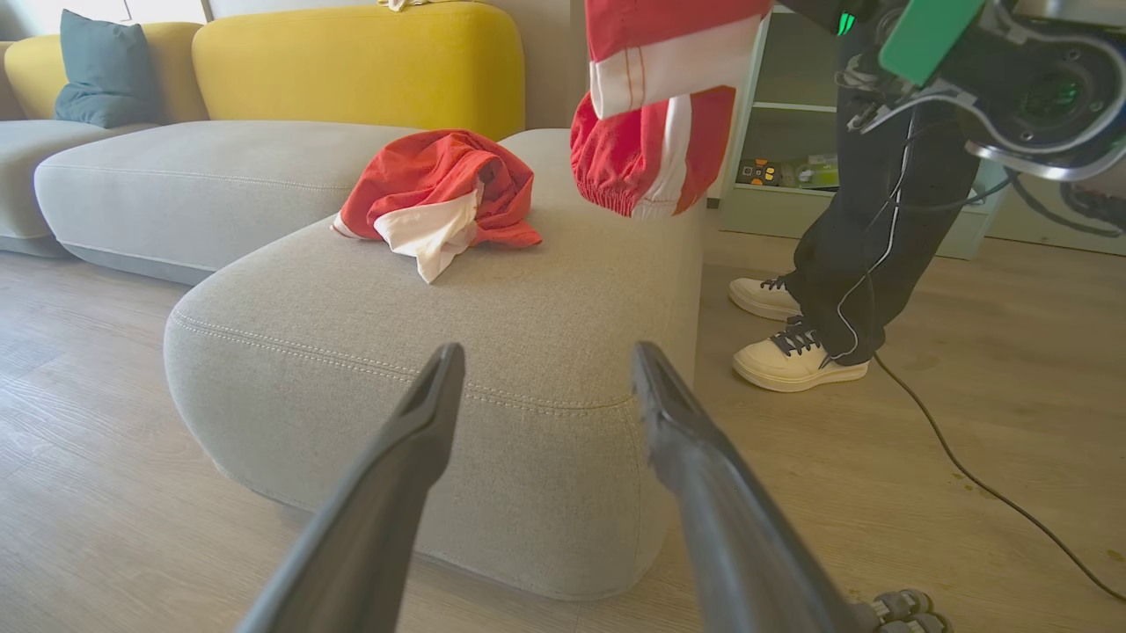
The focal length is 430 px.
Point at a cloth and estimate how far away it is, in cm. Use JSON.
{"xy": [440, 199], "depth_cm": 45.1}
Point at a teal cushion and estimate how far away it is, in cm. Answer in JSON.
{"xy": [111, 93], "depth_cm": 135.5}
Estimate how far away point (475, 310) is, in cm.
39.8
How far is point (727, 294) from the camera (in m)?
1.175
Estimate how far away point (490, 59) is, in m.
1.191
